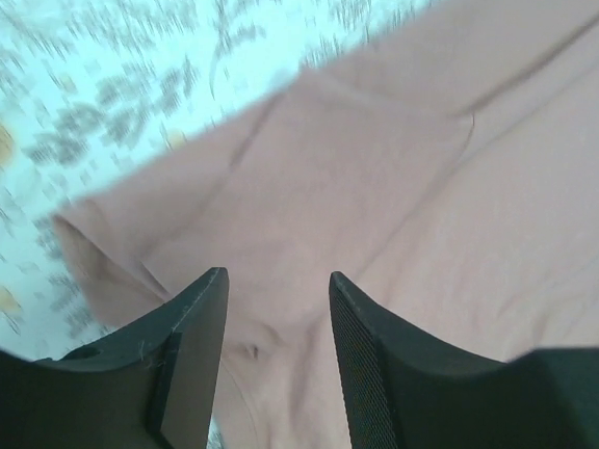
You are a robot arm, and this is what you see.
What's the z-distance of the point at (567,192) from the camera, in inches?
12.1 inches
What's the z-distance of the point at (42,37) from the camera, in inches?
8.6 inches
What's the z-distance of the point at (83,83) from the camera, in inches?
8.9 inches
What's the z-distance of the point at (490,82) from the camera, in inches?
11.1 inches
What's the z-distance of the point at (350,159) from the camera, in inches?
10.5 inches
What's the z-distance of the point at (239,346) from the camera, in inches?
10.4 inches
